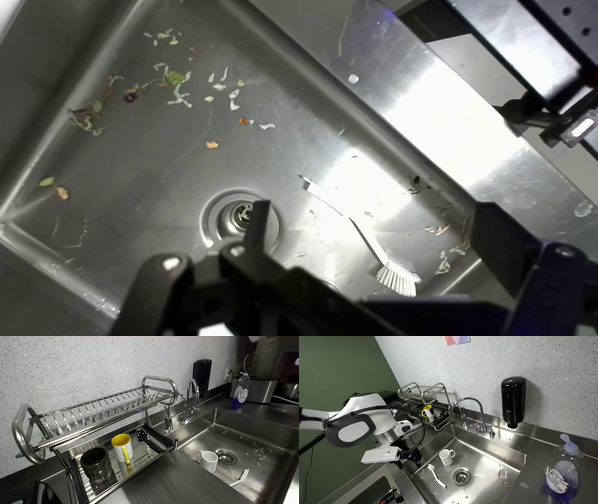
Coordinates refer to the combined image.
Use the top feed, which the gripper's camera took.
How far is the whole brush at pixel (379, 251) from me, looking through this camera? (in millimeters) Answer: Approximately 579 millimeters
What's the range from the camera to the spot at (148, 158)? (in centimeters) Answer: Approximately 54.4 centimeters
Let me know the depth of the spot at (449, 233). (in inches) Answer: Approximately 22.4 inches
